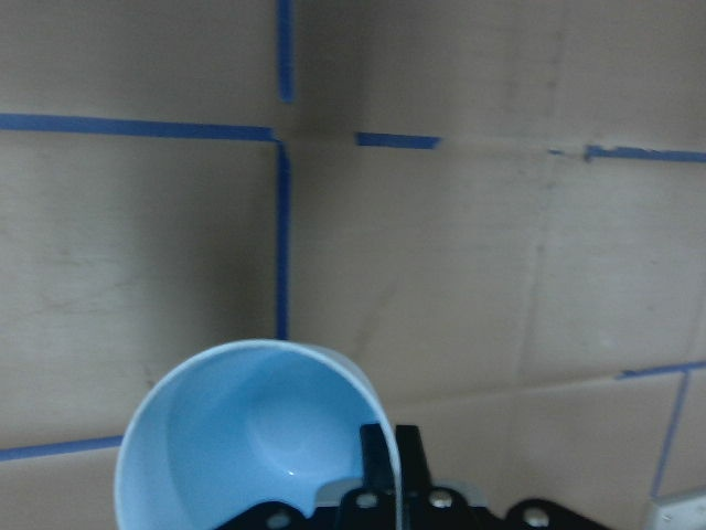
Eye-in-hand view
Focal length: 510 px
Input: Give an estimate of the distance between pixel (323, 401) and pixel (81, 304).
A: 714 mm
B: 418 mm
C: 244 mm
D: 1219 mm
Output: C
Input: Does pixel (246, 81) or pixel (682, 401) sit farther from the camera?
A: pixel (682, 401)
B: pixel (246, 81)
Output: A
Input: Can you tell me which is farther away, pixel (310, 150) or pixel (139, 69)?
A: pixel (139, 69)
B: pixel (310, 150)
Output: B
Input: If I'm looking through this camera, how far away is pixel (81, 304)?
A: 1428 mm
B: 362 mm
C: 719 mm
Output: B
Input: Of pixel (323, 401) and pixel (363, 392), which sits deeper in the scene?
A: pixel (363, 392)
B: pixel (323, 401)
Output: B
